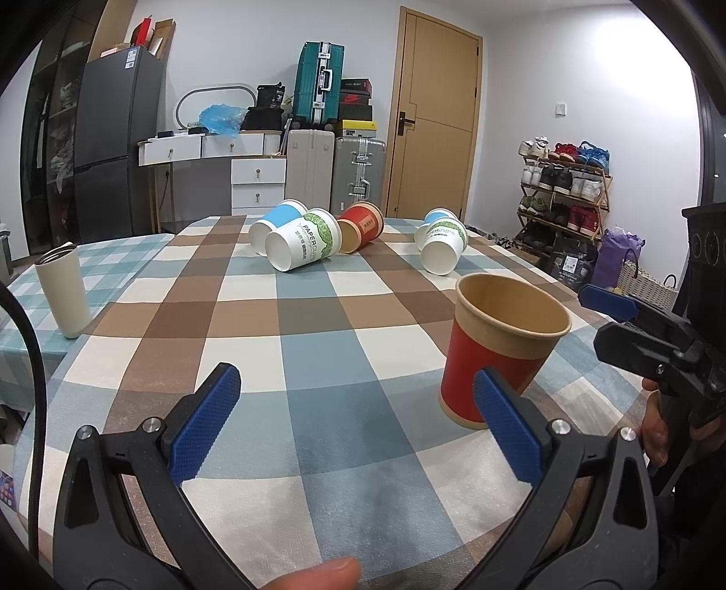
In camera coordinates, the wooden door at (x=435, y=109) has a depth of 217.2 cm.
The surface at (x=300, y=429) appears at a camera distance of 14.9 cm.
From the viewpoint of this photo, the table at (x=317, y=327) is 24.9 cm away.
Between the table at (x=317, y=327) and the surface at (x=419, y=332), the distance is 9.5 cm.
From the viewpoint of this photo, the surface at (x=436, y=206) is 260.3 cm away.
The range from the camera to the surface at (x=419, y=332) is 25.7 cm.
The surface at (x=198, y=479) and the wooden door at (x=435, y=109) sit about 283.4 cm from each other.
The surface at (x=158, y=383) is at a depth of 15.5 cm.
